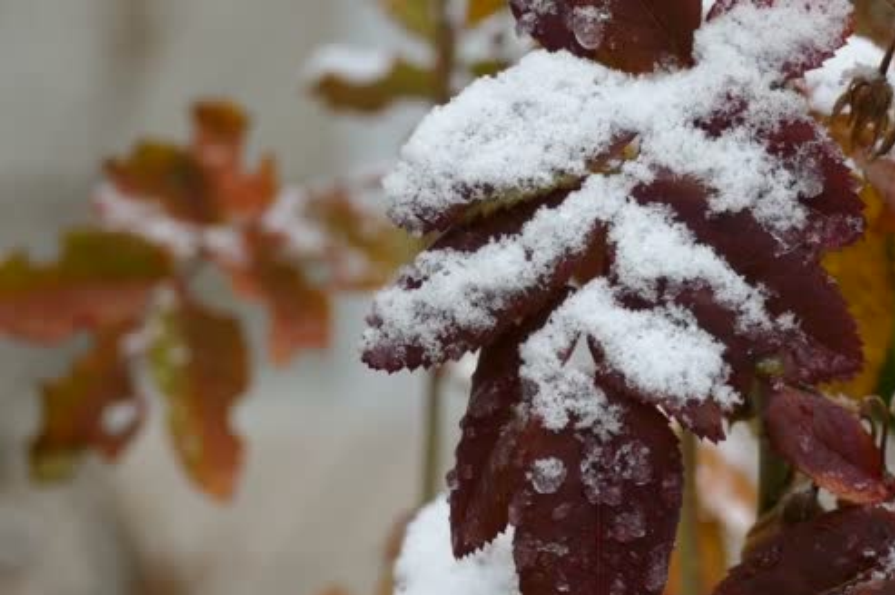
(1) Can you estimate how wide the dried seed pod at x=866, y=107 actually is? Give it in centimeters.
Solution: approximately 0.8cm
